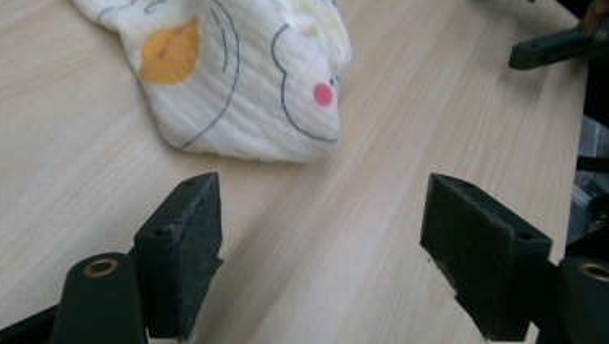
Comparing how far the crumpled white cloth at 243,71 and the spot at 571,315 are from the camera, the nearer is the spot at 571,315.
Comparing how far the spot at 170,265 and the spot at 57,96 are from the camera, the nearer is the spot at 170,265.
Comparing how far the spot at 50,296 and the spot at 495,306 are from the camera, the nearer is the spot at 495,306.
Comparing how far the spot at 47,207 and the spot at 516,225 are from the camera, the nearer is the spot at 516,225.
